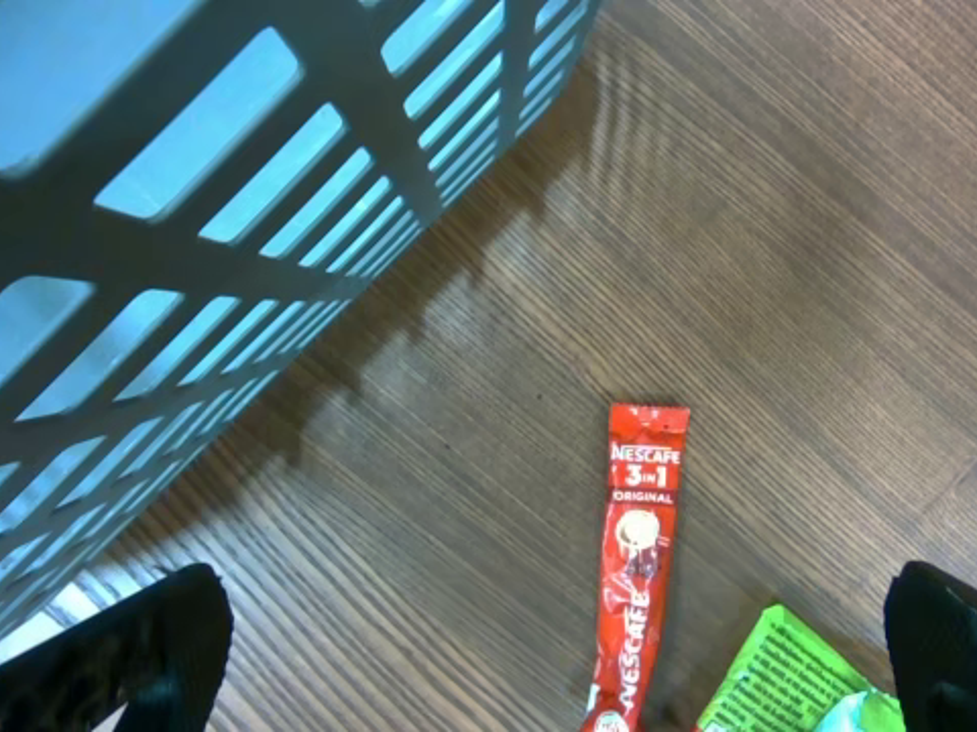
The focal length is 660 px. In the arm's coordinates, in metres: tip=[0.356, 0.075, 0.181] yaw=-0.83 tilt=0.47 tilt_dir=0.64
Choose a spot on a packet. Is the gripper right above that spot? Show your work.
Packet: pixel (648, 428)
Where the gripper would land: (538, 447)
Offset right in the picture ≈ 0.048 m
Offset up in the picture ≈ 0.009 m
Picture right, in the arm's axes = (cos(yaw), sin(yaw)) = (cos(-0.83), sin(-0.83)) = (0.675, -0.738)
Picture up, in the arm's axes = (-sin(yaw), cos(yaw)) = (0.738, 0.675)
Move = offset right × picture right + offset up × picture up = 0.048 × (0.675, -0.738) + 0.009 × (0.738, 0.675) = (0.039, -0.029) m
Goal = tip + move = (0.356, 0.075) + (0.039, -0.029) = (0.395, 0.046) m
Length of the move = √(0.039² + (-0.029)²) = 0.049 m
Lined up (within 0.02 m)? 0.049 ≥ 0.02, so no
